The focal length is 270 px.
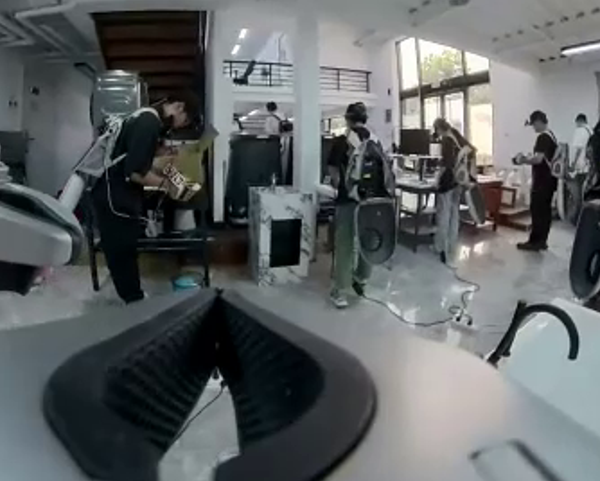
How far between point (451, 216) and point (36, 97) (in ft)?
19.521

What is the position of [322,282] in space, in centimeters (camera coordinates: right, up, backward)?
(20.6, -38.4, -261.3)

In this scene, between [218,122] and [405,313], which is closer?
[405,313]

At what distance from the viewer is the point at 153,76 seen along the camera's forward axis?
2845mm

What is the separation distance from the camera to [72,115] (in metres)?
3.185

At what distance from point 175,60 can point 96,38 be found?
110.9 centimetres

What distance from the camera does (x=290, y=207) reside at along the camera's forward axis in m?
2.355

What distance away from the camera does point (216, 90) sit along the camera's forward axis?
2396 millimetres

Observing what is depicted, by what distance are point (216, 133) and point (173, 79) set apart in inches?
65.31

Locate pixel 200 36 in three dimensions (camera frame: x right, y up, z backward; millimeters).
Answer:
(-1080, 2389, -2455)

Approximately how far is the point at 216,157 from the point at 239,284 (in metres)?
1.335

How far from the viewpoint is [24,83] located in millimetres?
2081

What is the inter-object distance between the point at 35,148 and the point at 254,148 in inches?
136.43

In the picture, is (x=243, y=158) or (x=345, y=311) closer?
(x=345, y=311)

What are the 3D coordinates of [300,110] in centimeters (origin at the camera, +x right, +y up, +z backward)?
(5.7, 129.4, -257.3)

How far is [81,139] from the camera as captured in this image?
344.0cm

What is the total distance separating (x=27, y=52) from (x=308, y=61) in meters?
4.043

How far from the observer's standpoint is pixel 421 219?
147.06 inches

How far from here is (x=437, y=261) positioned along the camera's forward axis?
3117mm

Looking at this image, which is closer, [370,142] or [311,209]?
[370,142]

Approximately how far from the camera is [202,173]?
2.262 metres
